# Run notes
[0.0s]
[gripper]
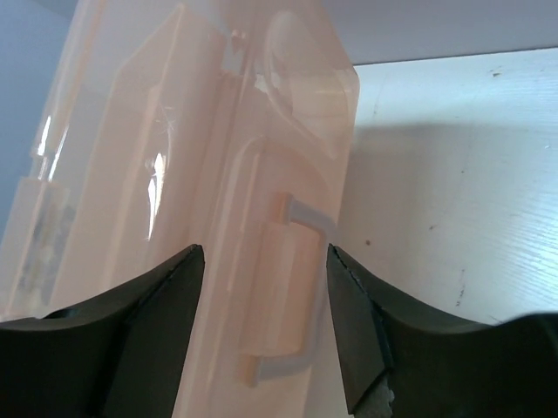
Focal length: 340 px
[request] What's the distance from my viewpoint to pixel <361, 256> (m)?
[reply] About 0.386 m.
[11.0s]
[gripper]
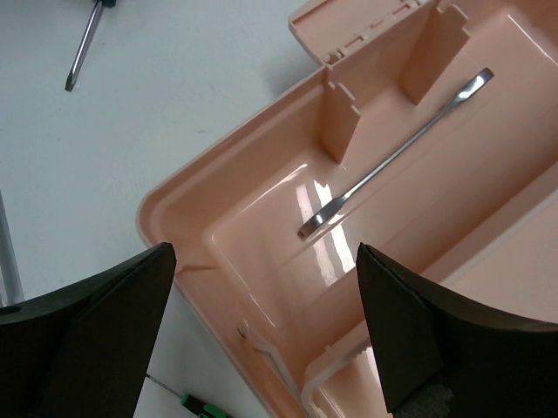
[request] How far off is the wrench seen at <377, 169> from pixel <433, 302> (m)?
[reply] About 0.249 m.
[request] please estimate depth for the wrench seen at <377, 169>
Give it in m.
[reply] About 0.319 m.
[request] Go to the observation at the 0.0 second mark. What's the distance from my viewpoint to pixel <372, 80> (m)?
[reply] About 0.435 m.
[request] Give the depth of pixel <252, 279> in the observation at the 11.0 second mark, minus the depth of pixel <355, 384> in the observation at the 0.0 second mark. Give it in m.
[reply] 0.215 m.
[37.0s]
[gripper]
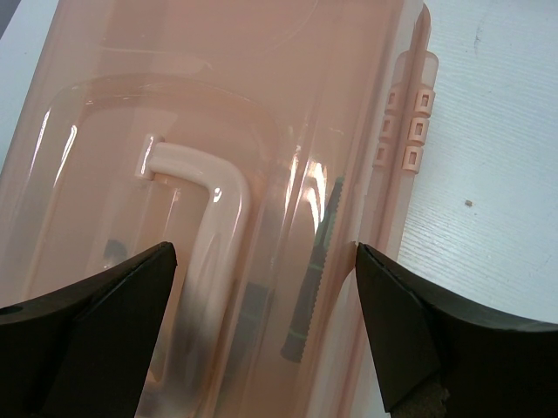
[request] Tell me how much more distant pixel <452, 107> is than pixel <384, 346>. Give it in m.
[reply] About 0.211 m.
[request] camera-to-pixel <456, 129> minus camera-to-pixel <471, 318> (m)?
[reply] About 0.245 m.
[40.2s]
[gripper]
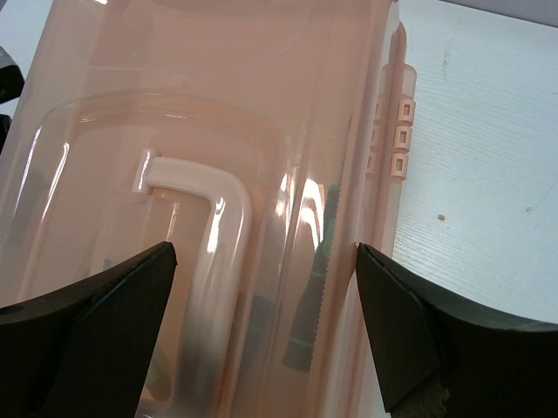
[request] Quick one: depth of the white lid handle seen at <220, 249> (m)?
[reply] About 0.140 m.
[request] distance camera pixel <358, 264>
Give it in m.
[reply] About 0.145 m.
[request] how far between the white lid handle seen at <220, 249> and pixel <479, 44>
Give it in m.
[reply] About 0.353 m.
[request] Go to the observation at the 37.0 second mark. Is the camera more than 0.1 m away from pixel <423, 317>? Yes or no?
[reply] No.
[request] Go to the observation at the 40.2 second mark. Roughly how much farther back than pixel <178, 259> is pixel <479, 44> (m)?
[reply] About 0.180 m.
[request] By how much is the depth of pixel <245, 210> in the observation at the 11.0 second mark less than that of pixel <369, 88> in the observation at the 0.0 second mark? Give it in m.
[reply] 0.114 m.
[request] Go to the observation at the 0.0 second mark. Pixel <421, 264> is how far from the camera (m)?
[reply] About 0.331 m.
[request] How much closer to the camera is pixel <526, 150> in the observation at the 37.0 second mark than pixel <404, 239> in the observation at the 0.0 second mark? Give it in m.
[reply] 0.053 m.
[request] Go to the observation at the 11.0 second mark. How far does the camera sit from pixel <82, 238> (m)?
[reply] About 0.322 m.
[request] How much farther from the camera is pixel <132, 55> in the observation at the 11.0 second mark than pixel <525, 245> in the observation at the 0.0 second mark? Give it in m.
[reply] 0.079 m.
